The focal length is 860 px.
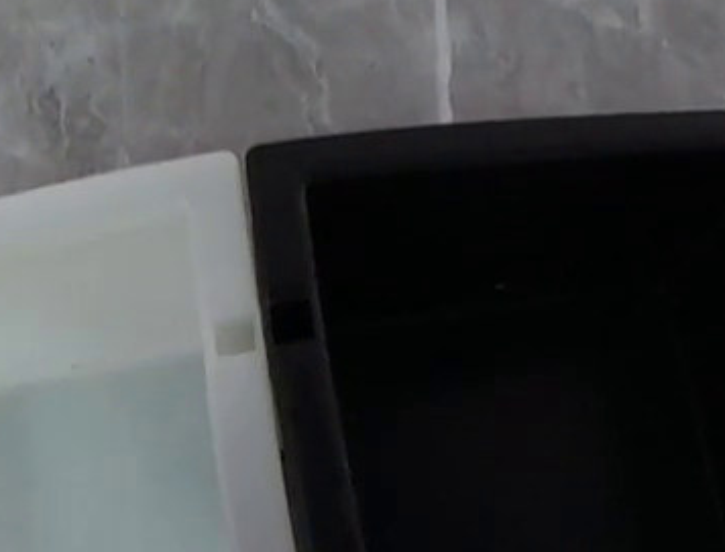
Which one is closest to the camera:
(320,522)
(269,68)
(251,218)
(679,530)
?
(320,522)

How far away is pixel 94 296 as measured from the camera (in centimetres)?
17.8

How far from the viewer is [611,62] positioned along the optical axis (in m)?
0.263

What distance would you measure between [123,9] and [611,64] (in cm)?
16.0

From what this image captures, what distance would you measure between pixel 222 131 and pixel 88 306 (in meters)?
0.081

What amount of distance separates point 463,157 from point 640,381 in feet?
0.321

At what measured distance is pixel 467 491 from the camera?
8.08 inches

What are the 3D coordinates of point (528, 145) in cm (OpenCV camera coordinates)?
(3.0, -2.5, 15.5)

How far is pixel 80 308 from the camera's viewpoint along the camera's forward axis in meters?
0.182

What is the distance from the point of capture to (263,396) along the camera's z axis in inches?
5.29

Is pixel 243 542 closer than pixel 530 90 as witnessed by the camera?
Yes

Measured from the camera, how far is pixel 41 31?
25.9cm

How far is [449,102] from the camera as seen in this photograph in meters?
0.252

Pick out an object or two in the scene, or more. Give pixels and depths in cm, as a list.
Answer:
- black tray [536, 135]: 15.6 cm

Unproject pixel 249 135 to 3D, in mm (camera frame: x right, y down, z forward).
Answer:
(-33, -41, 245)

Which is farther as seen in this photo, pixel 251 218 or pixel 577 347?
pixel 577 347

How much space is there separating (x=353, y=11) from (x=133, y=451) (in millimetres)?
150

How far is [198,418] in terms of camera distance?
212 millimetres
